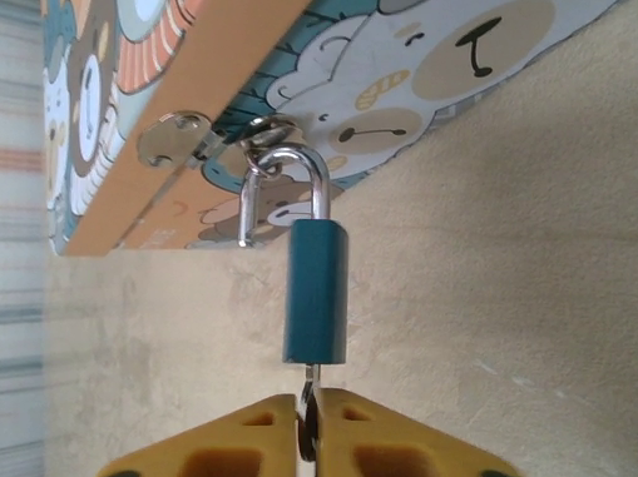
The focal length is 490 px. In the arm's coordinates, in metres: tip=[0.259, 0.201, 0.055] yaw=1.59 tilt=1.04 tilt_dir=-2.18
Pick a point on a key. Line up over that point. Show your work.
Key: at (308, 442)
Where the gripper would land: (460, 392)
Offset right in the image ≈ 0.000 m
Offset up in the image ≈ -0.003 m
Image right, in the arm's axes = (cos(yaw), sin(yaw)) = (cos(1.59), sin(1.59)) = (-0.019, 1.000)
Image up, in the arm's axes = (-sin(yaw), cos(yaw)) = (-1.000, -0.019)
Move = offset right × image right + offset up × image up = 0.000 × (-0.019, 1.000) + (-0.003) × (-1.000, -0.019) = (0.003, 0.000) m
Target = tip + move = (0.259, 0.201) + (0.003, 0.000) = (0.262, 0.201) m
Distance to move = √(0.003² + 0.000²) = 0.003 m
Lined up already (within 0.02 m)? 0.003 < 0.02, so yes
